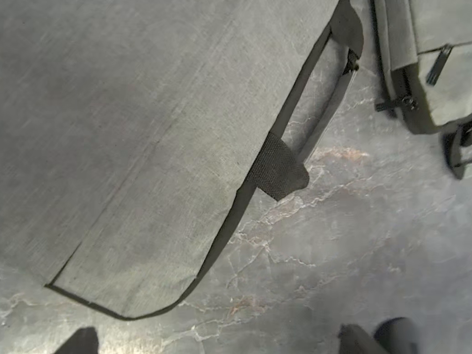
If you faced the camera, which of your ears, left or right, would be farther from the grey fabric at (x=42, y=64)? Left
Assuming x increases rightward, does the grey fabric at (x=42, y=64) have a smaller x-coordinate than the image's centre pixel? Yes
